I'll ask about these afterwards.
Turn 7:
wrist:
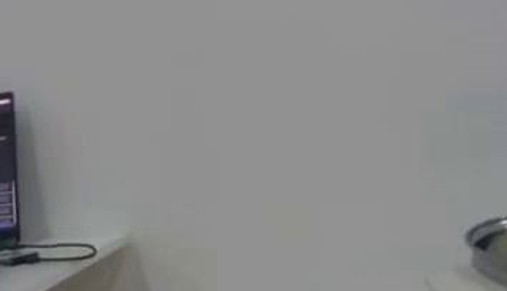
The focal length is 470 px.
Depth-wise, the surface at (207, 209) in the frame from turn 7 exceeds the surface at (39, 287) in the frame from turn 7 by 24.6 centimeters.
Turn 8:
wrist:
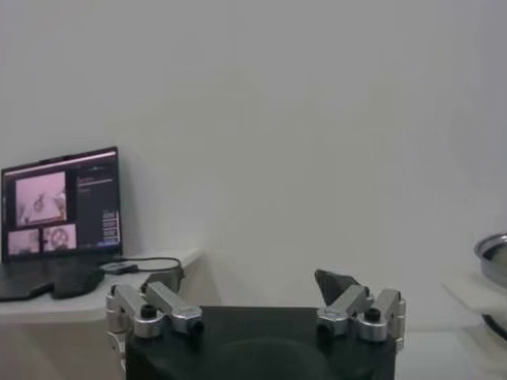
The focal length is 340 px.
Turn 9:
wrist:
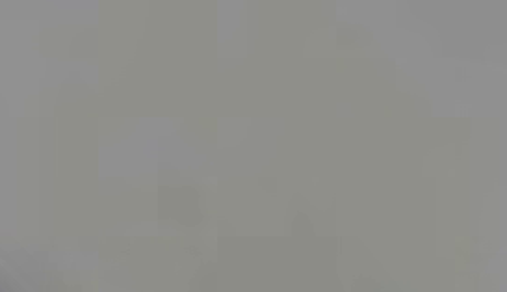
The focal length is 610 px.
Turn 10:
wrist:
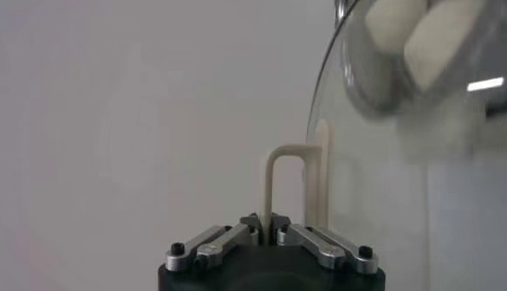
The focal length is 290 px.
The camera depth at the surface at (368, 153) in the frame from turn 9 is 65.7 centimeters.
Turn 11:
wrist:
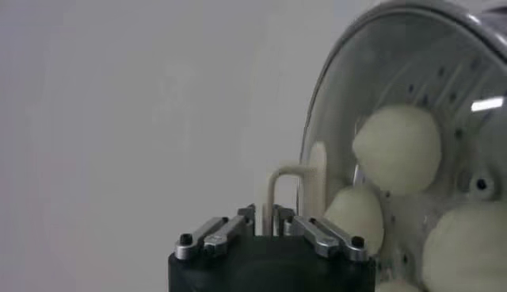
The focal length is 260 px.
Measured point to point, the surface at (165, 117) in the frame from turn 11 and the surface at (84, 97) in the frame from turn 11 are 15.5 centimeters apart.
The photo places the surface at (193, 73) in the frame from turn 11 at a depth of 47.4 centimeters.
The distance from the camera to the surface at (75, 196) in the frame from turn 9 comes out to 71.1 centimeters.
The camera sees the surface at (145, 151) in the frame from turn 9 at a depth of 69.8 centimeters.
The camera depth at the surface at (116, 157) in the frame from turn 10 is 56.7 centimeters.
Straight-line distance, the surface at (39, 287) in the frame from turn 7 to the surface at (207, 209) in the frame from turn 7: 30.3 centimeters.
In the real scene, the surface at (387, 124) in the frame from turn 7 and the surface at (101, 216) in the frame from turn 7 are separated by 47.7 centimeters, point to point.
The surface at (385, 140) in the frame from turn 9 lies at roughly 65.5 centimeters from the camera.
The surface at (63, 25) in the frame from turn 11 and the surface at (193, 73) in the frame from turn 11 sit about 26.2 centimeters from each other.
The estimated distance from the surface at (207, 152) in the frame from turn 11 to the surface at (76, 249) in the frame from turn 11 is 32.3 centimeters.
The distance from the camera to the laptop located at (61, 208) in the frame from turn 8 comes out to 78.7 centimeters.
